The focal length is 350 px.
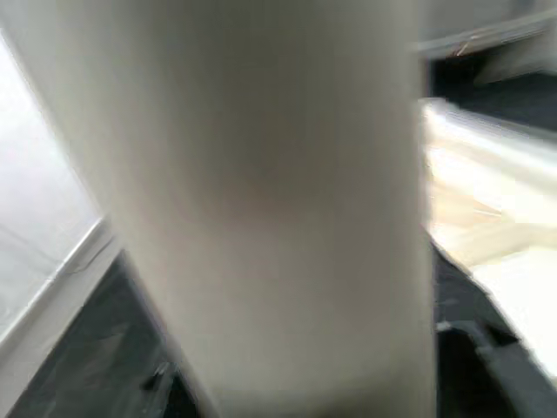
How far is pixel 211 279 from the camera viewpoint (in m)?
0.06

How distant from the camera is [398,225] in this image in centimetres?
6.8

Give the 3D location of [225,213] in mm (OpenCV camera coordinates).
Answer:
(-9, 1, 60)

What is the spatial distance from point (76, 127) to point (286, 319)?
5.1 centimetres

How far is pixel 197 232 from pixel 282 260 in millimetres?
16

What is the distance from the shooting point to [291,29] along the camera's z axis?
0.182 ft

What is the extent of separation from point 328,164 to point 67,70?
0.05 m

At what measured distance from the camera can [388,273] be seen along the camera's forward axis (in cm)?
6.8

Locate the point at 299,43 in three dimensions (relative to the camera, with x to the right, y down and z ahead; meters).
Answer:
(0.003, -0.026, 0.056)

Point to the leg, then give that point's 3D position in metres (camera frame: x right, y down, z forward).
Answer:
(261, 199), at (-0.003, -0.001, 0.060)

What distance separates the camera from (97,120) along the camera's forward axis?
2.39 inches

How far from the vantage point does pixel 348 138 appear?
6.1 centimetres

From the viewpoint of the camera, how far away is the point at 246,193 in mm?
60

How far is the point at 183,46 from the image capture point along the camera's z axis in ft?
0.18
